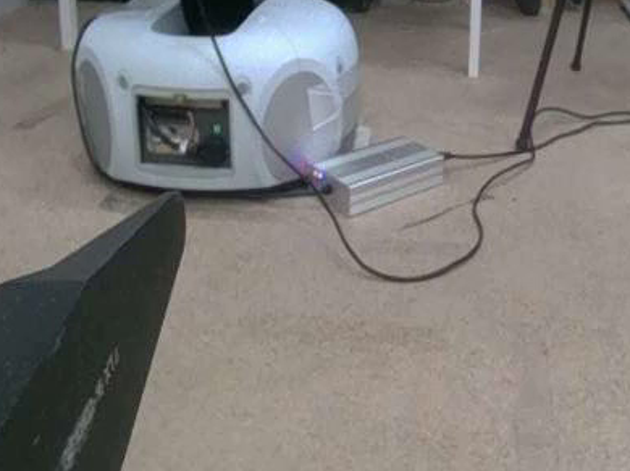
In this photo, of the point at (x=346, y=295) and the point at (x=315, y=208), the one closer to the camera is the point at (x=346, y=295).
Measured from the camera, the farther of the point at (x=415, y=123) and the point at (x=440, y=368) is the point at (x=415, y=123).
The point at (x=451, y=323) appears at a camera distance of 109.6 centimeters.
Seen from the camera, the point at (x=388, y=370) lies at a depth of 101.3 centimeters.
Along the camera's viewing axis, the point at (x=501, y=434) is 90.1 centimeters out.
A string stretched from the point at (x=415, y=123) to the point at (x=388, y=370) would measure 80.2 centimeters.
